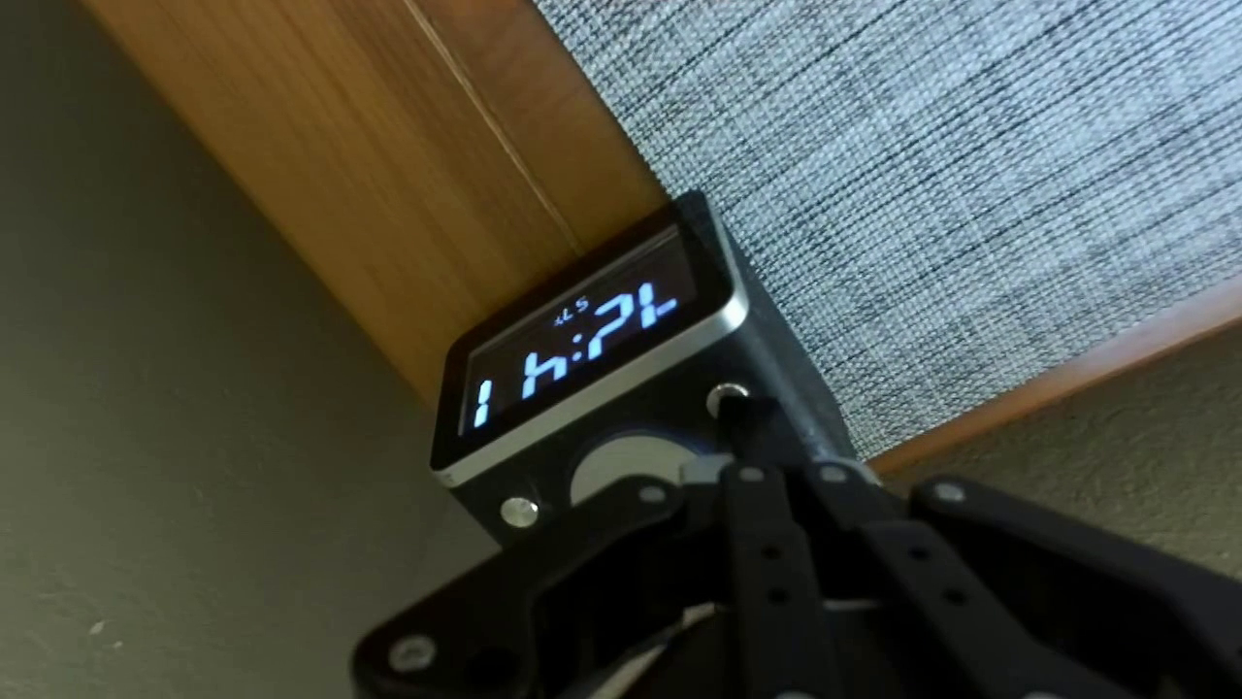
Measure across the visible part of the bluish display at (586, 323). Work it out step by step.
Real size ~ 7.7 cm
Endpoints: (467, 397), (687, 262)
Size in pixels = sqrt((687 - 467)**2 + (397 - 262)**2) = 258 px
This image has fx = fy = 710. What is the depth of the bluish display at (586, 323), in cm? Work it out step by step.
Distance = focal length * real size / size in pixels = 710 * 7.7 / 258 = 21.2 cm
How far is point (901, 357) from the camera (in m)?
0.236
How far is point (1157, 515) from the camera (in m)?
0.277
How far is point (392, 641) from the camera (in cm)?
8.8
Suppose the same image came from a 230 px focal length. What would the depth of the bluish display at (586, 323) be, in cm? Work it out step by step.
Distance = focal length * real size / size in pixels = 230 * 7.7 / 258 = 6.9 cm
